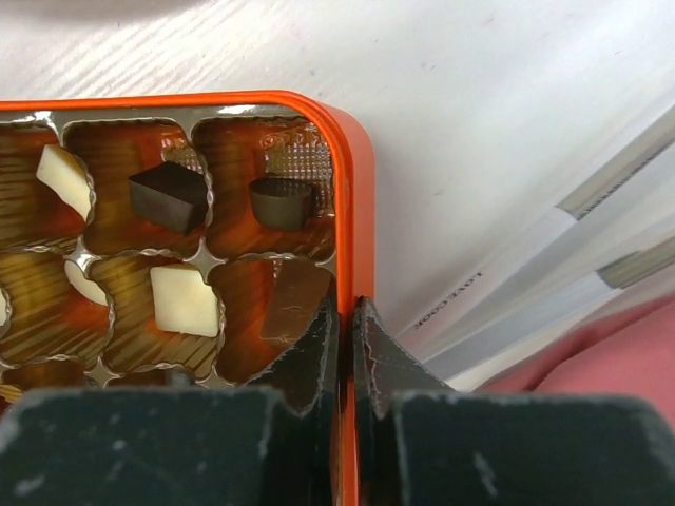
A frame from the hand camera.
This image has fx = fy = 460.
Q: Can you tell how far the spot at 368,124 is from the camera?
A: 202 millimeters.
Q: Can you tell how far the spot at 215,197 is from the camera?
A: 172 millimeters.
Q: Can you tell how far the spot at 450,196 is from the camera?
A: 210 millimeters.
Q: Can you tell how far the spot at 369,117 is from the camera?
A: 201 millimeters.
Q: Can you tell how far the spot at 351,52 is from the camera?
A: 195 millimeters.
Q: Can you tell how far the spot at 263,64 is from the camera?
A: 196 millimeters.
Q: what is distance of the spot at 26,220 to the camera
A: 186 millimeters.
